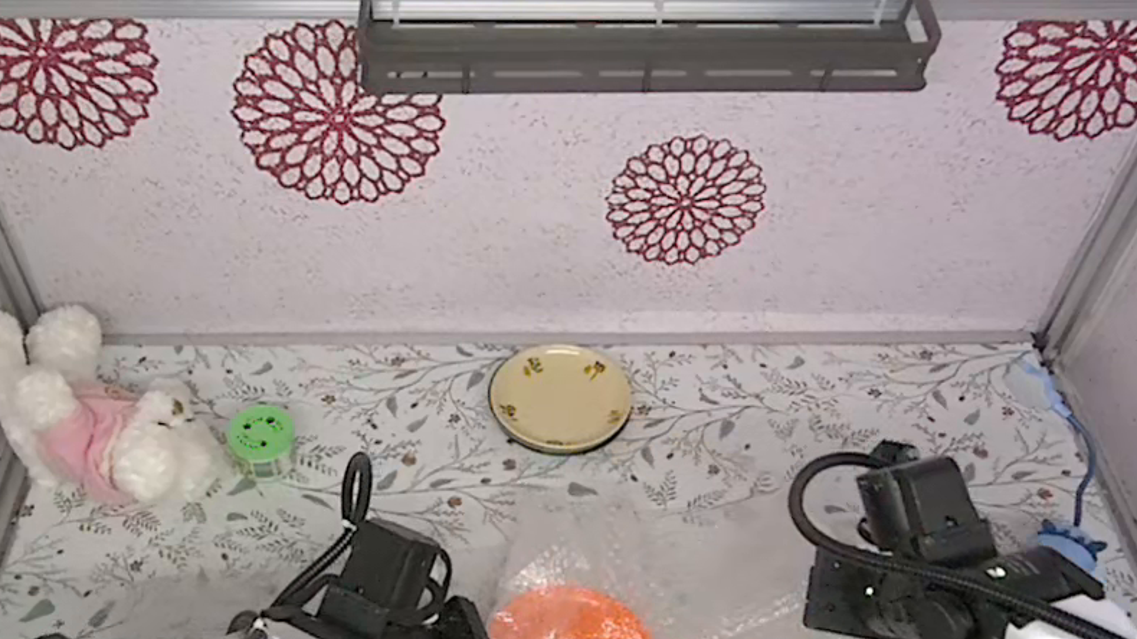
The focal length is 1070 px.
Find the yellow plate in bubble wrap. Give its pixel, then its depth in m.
(559, 400), 1.160 m
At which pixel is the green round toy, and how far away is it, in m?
(255, 432), 1.092 m
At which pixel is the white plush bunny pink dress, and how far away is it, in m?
(123, 445), 1.003 m
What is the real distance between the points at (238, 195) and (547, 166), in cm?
32.5
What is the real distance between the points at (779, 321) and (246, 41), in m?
0.670
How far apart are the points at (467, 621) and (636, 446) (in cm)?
36.6
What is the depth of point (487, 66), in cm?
90.6
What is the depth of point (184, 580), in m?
1.039
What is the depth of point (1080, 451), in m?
1.155
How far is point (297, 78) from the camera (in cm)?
102.1
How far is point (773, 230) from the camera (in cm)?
117.3
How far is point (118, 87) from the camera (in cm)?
103.0
